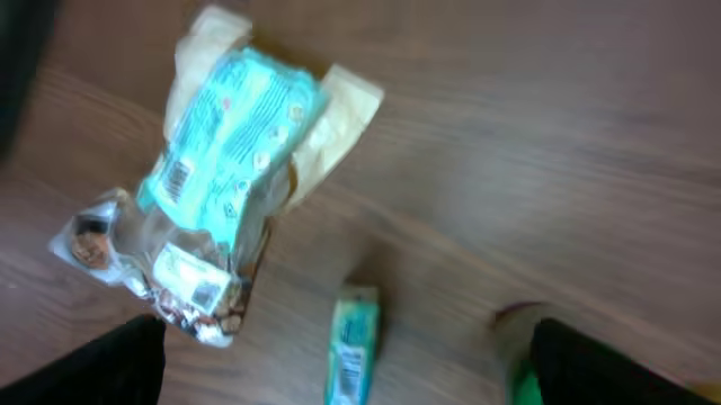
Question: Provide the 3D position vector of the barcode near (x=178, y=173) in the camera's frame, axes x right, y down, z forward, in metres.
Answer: (-0.110, -0.017, 0.224)

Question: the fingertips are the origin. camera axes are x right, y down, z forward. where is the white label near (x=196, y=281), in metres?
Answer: (-0.111, 0.021, 0.156)

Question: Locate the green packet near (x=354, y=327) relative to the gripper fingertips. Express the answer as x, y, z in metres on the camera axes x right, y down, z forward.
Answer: (-0.002, 0.040, 0.120)

